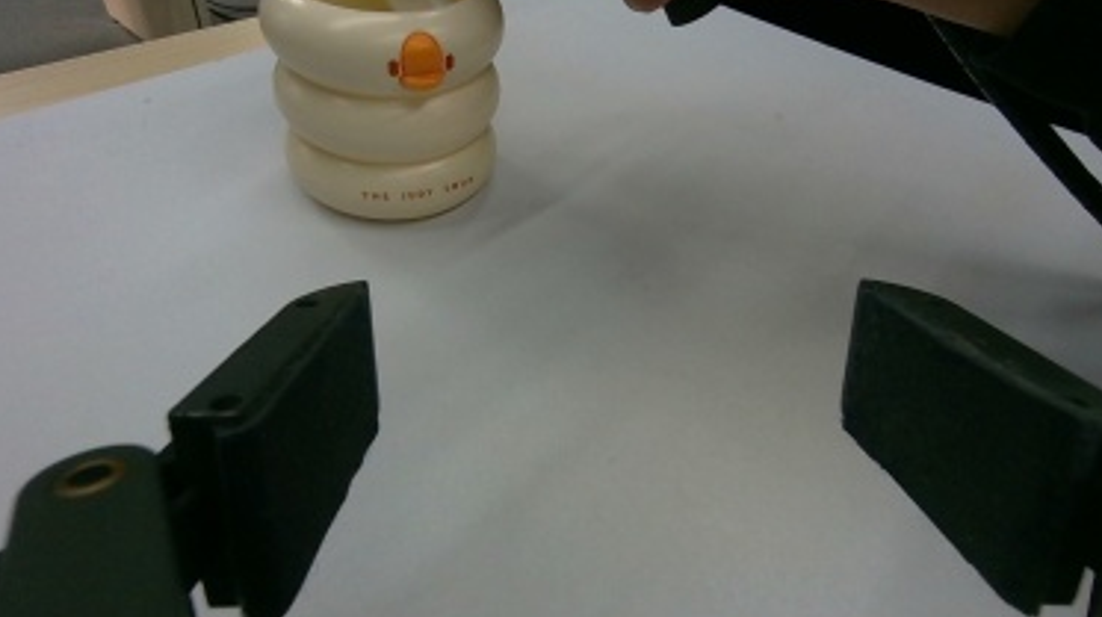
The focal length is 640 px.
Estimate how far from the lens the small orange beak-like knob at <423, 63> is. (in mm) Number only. 251
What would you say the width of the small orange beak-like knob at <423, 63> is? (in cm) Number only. 1.9
